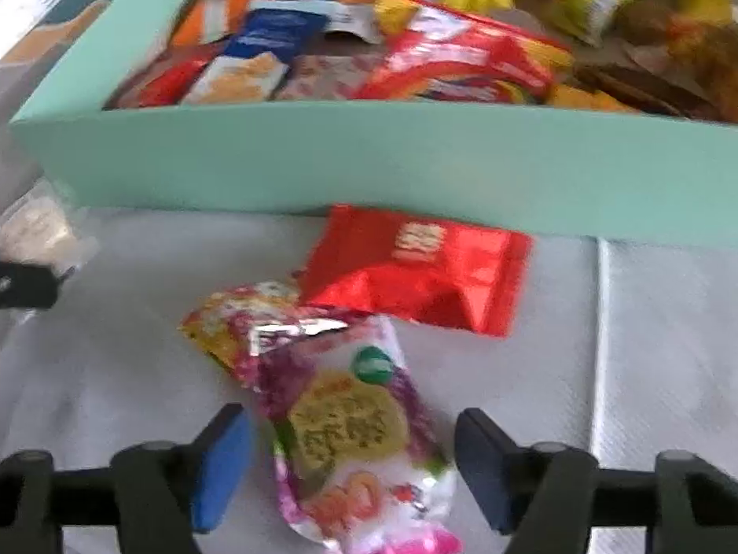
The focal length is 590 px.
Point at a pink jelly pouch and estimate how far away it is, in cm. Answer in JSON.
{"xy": [365, 481], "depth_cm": 13.3}
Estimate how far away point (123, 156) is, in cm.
23.1
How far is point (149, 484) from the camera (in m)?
0.078
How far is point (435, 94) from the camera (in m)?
0.220
